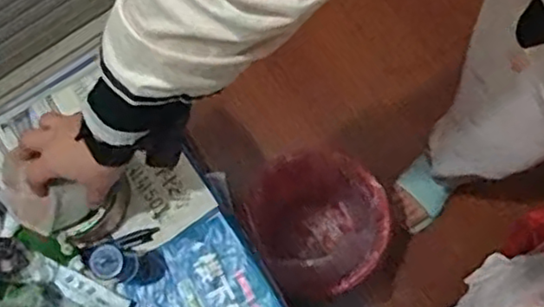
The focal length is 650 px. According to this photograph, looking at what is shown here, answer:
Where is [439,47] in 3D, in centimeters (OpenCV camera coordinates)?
(35.3, -22.4, 139.3)

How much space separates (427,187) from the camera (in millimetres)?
1254

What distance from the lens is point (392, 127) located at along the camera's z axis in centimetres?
140.9

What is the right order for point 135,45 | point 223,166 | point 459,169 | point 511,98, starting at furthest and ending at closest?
point 223,166
point 459,169
point 511,98
point 135,45

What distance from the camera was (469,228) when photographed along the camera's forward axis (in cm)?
123.6

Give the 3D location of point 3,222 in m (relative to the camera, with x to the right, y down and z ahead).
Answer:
(-0.306, 0.078, 0.728)

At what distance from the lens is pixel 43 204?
65.2 centimetres

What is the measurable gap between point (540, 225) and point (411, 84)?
442 mm

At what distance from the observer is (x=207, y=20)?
385mm

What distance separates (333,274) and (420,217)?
0.274 meters

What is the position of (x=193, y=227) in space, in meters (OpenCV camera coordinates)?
(-0.088, 0.083, 0.728)

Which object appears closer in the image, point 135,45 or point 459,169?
point 135,45

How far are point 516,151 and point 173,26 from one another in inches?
20.21

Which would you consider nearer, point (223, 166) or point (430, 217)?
point (223, 166)

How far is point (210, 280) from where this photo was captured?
714 millimetres

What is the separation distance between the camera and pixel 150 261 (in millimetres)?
720

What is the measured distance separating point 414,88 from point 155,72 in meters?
1.044

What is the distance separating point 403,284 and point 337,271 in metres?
0.235

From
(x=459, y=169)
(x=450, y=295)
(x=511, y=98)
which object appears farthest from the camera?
(x=450, y=295)

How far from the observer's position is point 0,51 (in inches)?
46.98

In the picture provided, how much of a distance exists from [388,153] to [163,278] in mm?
796

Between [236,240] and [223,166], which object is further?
[223,166]

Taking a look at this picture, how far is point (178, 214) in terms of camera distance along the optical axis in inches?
28.84
